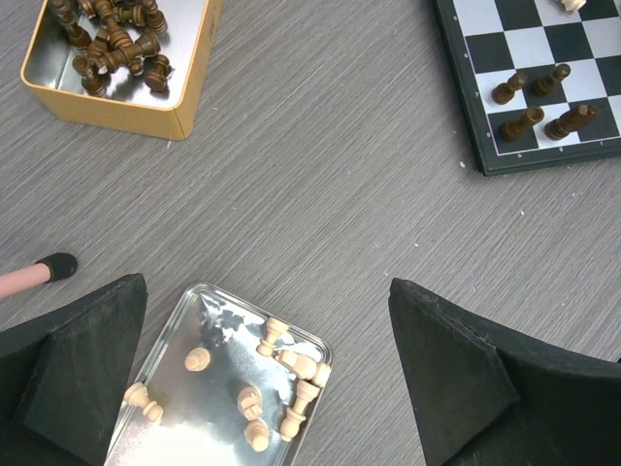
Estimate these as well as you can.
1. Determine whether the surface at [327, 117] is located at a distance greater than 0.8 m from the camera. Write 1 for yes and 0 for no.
0
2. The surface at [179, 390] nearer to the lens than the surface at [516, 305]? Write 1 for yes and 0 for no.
1
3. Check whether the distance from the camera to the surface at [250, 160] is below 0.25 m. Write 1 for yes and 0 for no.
0
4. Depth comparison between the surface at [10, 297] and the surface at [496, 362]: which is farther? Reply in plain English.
Looks like the surface at [10, 297].
